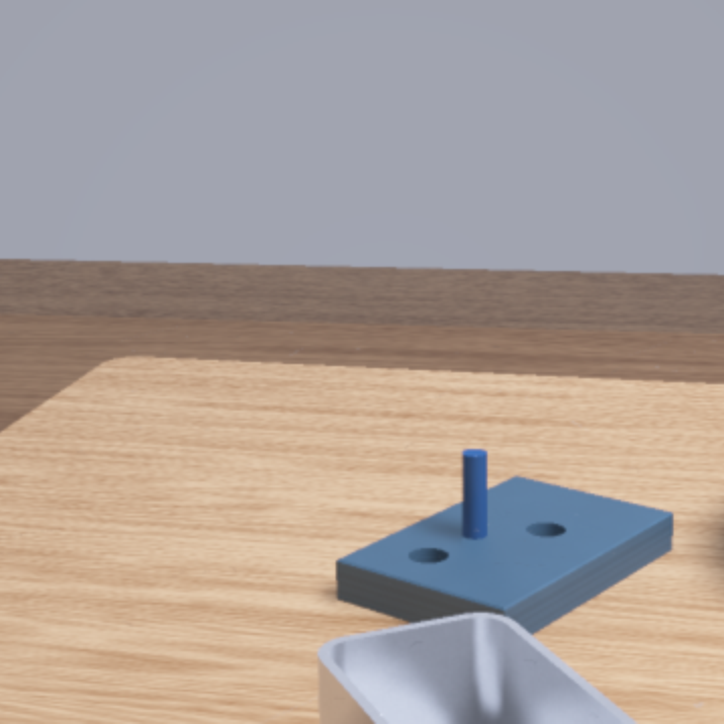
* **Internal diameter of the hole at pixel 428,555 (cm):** 1
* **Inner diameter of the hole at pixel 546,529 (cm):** 1
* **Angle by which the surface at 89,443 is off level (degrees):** 0
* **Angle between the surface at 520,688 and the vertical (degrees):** 0
